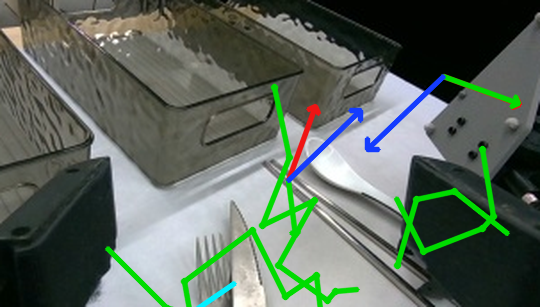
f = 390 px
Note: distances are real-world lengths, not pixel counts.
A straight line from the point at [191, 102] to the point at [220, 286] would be 8 in long.
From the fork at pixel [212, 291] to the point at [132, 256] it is 2 in.
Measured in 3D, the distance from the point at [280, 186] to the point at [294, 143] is 3 in.
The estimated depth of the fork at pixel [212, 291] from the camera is 9 in.
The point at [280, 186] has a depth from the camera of 13 in.
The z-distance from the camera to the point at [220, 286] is 9 in.
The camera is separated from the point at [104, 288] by 9 in.
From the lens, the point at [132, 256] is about 10 in away.
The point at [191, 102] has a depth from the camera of 16 in.
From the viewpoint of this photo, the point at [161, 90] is 16 in away.
